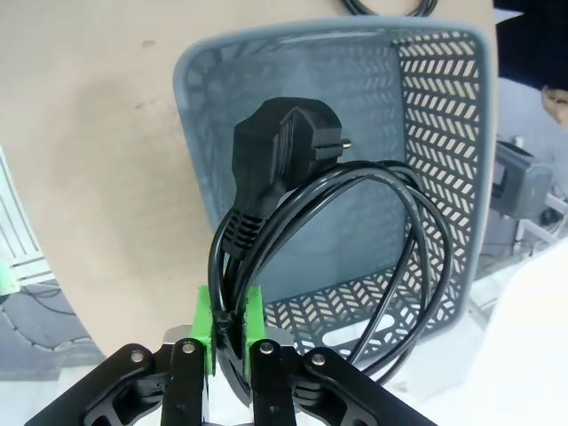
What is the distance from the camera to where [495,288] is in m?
1.672

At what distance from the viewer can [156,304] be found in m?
0.360

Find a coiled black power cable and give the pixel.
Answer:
(275, 146)

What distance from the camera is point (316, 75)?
285 mm

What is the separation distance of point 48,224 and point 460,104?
1.374 feet

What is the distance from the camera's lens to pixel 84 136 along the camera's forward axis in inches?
10.25

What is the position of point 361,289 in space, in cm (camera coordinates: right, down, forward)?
(9.6, 8.5, 38.8)

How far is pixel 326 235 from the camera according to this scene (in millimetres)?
367

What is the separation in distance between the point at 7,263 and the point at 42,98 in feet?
1.244

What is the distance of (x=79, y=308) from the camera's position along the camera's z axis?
13.24 inches

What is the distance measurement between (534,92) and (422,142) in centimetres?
175.0

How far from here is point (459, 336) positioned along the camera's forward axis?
1.384 m

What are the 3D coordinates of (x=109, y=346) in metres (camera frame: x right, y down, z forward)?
(-0.236, 0.170, 0.372)

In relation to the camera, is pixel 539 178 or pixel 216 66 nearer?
pixel 216 66

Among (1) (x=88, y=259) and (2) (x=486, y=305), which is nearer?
(1) (x=88, y=259)

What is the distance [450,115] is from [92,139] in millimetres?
330

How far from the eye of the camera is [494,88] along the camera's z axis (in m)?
0.197

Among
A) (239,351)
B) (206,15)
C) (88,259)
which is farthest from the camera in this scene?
(88,259)
